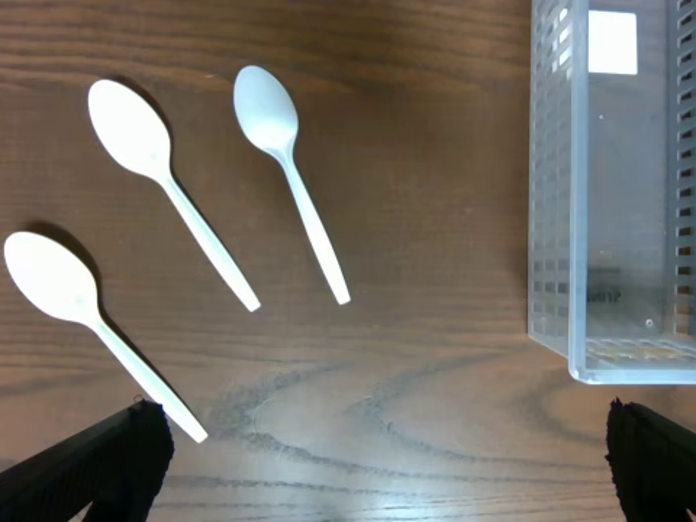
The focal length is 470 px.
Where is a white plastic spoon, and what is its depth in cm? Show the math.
Position in the image: (52, 277)
Edge pixels: (10, 236), (204, 431)
Size in pixels = √((204 - 10)² + (431 - 236)²) = 275 px
Actual size ≈ 16.7 cm
Distance = focal length · actual size / size in pixels = 470 · 16.7 / 275 = 28.5 cm
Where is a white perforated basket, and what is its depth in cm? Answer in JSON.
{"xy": [667, 195], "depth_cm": 33.5}
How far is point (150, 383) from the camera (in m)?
0.297
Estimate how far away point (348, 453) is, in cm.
30.9
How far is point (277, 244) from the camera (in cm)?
30.8
